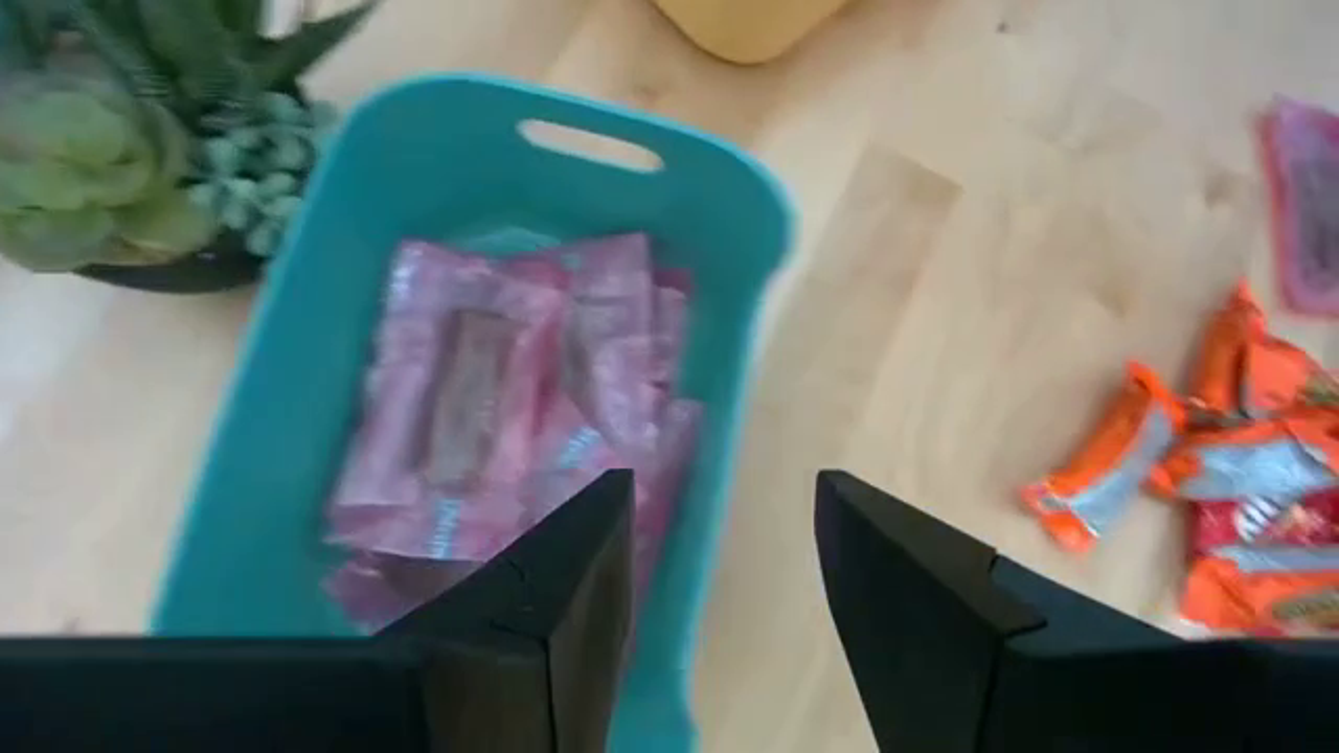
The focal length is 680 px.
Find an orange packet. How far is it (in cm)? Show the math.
Pixel: (1080, 494)
Edges: (1047, 530), (1166, 389)
Apparent size = sqrt((1166 - 1047)**2 + (530 - 389)**2) = 185 px
Actual size ~ 7.9 cm
Depth = focal length * actual size / apparent size = 680 * 7.9 / 185 = 29.0 cm
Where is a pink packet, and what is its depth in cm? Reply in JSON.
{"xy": [1300, 128], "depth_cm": 34.0}
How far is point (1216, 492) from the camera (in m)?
0.27
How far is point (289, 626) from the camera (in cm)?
22.5
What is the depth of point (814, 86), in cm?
31.9
